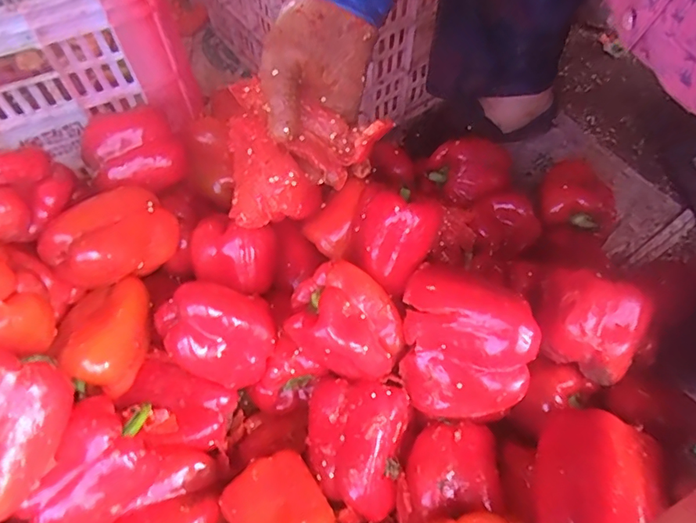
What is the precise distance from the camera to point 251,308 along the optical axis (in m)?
0.469

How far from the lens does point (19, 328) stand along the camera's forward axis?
38.4 centimetres

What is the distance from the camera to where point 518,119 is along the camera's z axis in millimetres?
669

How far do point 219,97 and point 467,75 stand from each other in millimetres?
364

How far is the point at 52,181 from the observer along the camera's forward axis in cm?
45.0

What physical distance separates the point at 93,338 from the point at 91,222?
10.3cm

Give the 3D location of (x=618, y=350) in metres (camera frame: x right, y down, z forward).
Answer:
(0.230, 0.076, 0.419)

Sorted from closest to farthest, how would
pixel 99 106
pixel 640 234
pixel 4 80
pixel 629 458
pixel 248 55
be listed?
pixel 629 458 < pixel 4 80 < pixel 99 106 < pixel 640 234 < pixel 248 55

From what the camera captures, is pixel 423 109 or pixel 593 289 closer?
pixel 593 289

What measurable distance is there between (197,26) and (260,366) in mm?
676

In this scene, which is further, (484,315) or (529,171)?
(529,171)

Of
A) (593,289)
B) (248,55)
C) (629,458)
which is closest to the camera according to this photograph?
(629,458)

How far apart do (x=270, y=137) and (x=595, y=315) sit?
0.308 m

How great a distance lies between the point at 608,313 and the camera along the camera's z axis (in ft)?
1.372

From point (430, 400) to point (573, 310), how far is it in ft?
0.493

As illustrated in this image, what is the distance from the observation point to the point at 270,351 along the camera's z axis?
480 millimetres

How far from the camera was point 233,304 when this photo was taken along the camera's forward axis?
1.506 ft

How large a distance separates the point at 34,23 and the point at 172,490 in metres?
0.437

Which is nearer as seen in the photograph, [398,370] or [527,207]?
[398,370]

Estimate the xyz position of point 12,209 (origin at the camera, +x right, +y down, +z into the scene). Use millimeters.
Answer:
(-285, -44, 418)

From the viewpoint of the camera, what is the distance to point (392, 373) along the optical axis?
0.477 m

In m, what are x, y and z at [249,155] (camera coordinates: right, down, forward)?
(-0.079, -0.085, 0.396)

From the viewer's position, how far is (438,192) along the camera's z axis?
643 mm
